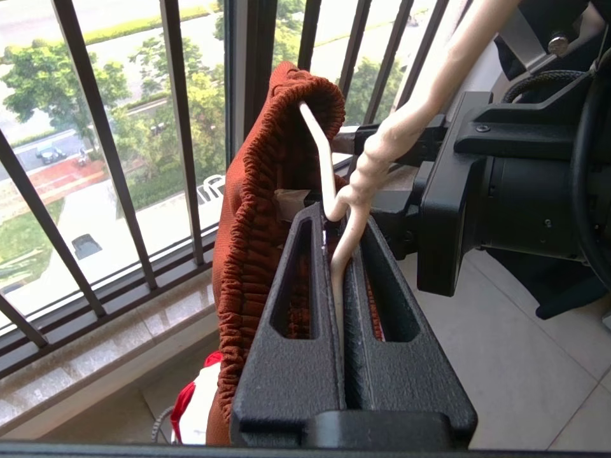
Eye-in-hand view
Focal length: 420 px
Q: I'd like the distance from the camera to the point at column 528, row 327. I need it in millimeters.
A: 1325 millimeters
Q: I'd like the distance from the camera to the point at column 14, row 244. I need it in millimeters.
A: 625 millimeters
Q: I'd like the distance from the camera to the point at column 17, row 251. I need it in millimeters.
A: 638 millimeters
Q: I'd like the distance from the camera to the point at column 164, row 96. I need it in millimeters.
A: 605 millimeters
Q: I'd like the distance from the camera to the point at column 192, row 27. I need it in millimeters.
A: 564 millimeters
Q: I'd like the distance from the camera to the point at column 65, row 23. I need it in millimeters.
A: 438 millimeters
